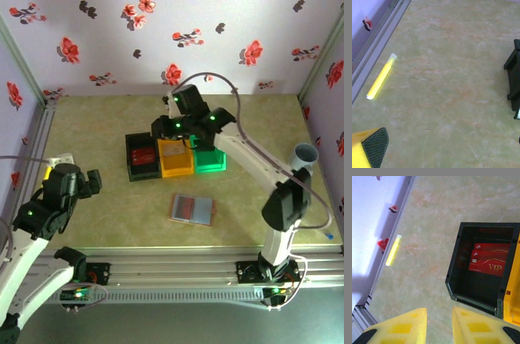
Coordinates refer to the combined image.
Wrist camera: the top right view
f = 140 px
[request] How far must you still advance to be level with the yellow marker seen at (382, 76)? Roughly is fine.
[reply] 23 cm
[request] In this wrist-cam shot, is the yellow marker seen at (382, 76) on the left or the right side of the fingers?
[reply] left
